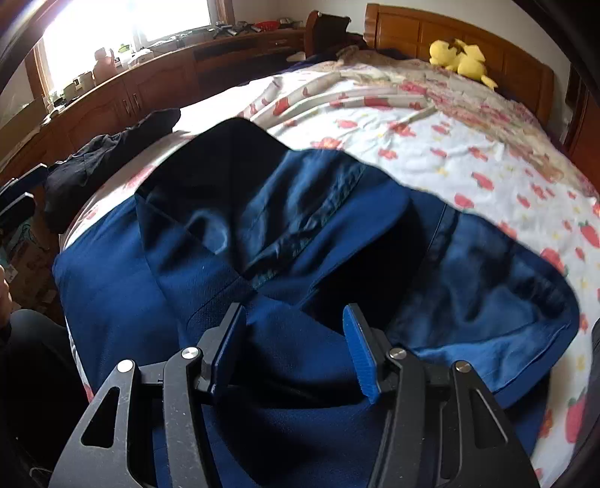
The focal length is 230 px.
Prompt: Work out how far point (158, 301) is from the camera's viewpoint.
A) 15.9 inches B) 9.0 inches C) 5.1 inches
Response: C)

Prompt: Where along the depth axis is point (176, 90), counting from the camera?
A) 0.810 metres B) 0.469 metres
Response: A)

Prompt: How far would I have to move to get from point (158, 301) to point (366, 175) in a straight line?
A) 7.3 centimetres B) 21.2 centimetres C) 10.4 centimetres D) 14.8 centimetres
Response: B)

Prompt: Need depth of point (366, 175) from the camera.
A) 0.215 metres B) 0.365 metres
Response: A)

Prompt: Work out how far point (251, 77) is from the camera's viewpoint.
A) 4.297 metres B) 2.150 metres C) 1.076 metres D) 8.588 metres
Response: C)

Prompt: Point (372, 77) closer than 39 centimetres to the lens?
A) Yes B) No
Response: B)

